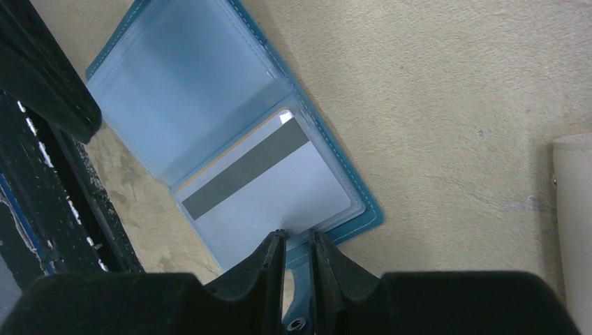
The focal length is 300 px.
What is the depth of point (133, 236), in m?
0.211
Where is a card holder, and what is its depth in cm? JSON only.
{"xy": [196, 90], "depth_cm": 14.8}
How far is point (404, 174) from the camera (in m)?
0.138
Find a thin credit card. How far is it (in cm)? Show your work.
Location: (266, 188)
Opposite edges: (228, 149), (282, 228)
Apparent size = sqrt((282 - 228)**2 + (228 - 149)**2) = 96 px
Physical size ~ 4.9 cm
Depth = focal length * physical size / apparent size = 300 * 4.9 / 96 = 15.3 cm
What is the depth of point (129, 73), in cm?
15.8
